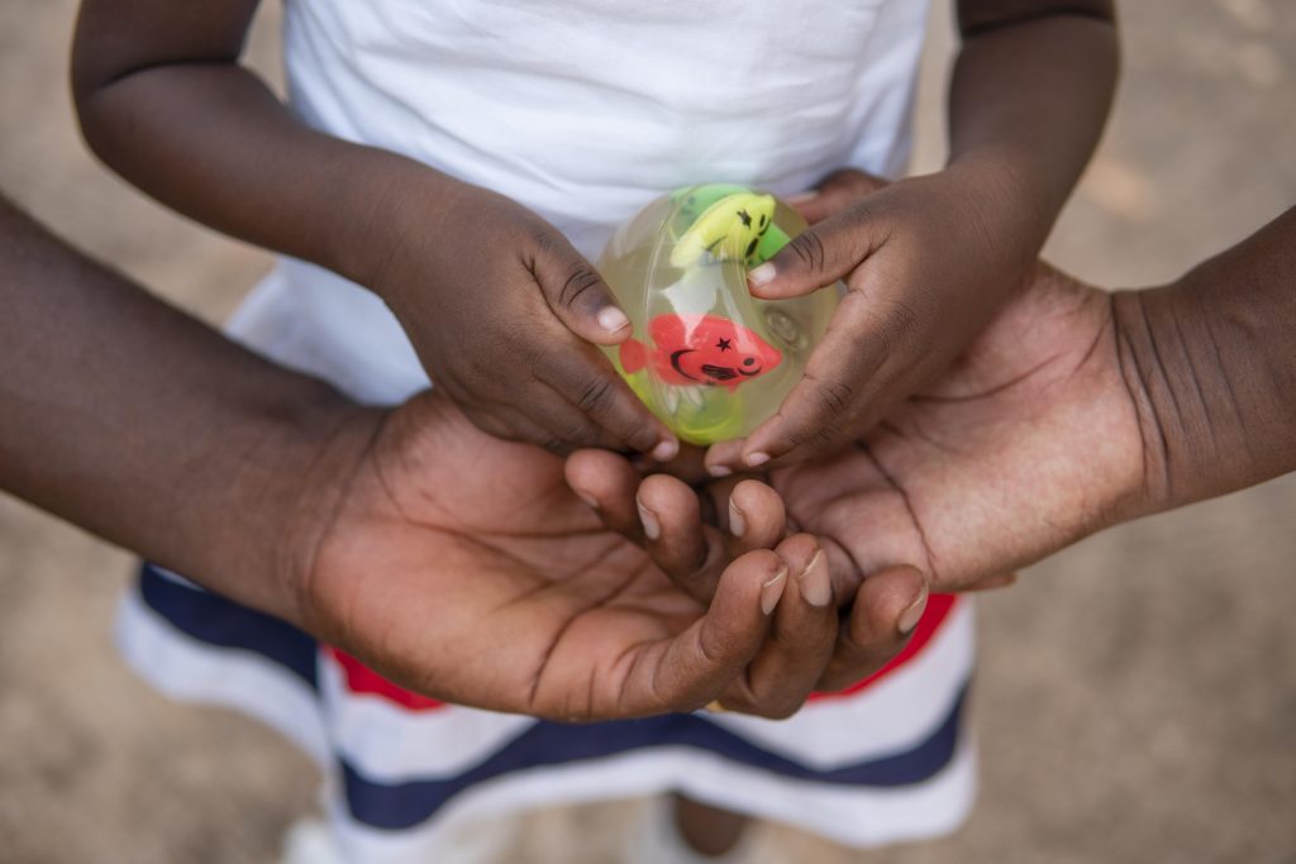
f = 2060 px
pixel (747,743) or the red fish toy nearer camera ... The red fish toy
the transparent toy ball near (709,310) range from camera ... 20 inches
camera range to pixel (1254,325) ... 22 inches
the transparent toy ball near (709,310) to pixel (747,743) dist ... 8 inches
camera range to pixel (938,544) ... 22 inches
